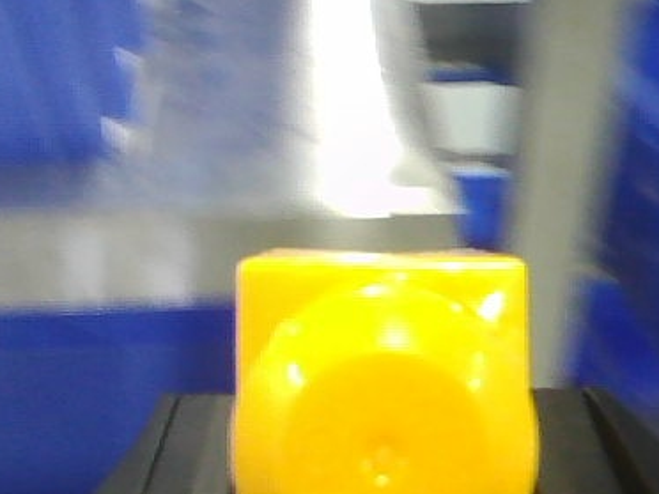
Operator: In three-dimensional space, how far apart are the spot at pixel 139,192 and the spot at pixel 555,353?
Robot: About 24.0 cm
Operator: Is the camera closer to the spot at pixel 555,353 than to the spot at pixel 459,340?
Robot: No
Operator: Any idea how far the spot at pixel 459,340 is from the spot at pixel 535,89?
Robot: About 34.2 cm
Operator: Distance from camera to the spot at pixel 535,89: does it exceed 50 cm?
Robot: No
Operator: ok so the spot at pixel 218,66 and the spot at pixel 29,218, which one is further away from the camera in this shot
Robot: The spot at pixel 218,66
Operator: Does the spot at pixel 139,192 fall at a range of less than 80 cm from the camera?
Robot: Yes
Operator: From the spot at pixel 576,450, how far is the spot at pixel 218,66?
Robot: About 45.4 cm
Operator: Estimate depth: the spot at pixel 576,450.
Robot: About 10.4 cm
